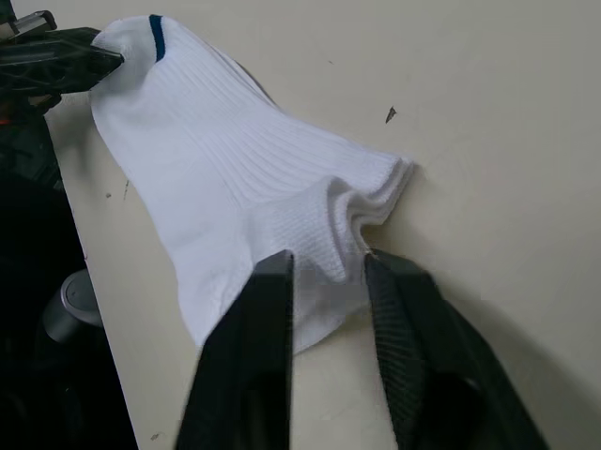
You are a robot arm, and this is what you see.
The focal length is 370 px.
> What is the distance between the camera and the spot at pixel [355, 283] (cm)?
10.7
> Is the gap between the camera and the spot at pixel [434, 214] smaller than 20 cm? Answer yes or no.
yes
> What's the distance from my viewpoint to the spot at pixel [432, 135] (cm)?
13.6
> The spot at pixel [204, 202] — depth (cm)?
16.5
